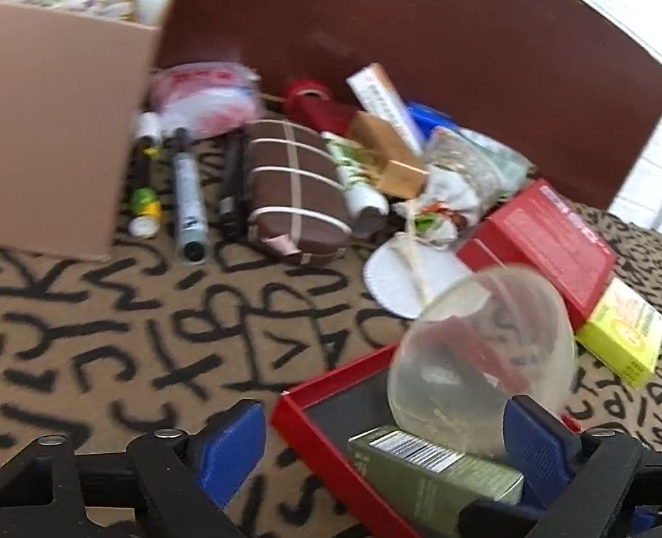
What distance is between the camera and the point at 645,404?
327mm

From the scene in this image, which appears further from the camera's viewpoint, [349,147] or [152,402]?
[349,147]

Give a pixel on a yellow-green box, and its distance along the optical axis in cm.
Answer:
[622,331], 36.2 cm

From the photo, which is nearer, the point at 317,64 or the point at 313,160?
the point at 313,160

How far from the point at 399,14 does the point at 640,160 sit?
49.3 centimetres

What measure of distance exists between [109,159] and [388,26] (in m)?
0.349

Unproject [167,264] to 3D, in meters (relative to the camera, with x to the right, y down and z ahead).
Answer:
(-0.084, -0.003, 0.267)

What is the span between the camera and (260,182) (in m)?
0.317

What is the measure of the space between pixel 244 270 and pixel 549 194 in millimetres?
281

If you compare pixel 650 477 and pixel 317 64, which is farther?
pixel 317 64

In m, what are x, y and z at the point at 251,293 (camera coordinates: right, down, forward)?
(-0.041, 0.013, 0.274)

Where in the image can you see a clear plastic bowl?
(479, 358)

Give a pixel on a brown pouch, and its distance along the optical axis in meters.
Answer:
(293, 189), 0.316 meters

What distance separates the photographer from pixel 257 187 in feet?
1.033

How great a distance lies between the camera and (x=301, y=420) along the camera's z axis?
201mm

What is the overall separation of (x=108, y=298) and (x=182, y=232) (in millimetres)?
60

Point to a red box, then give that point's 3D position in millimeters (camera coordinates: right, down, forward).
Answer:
[544,244], at (155, -18, 366)

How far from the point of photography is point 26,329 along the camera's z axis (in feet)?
0.647

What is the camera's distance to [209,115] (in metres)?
0.380

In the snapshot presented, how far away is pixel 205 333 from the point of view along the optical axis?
0.238 metres

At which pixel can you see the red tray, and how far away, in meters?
[323, 437], 0.196 meters

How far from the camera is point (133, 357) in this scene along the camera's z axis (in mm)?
210
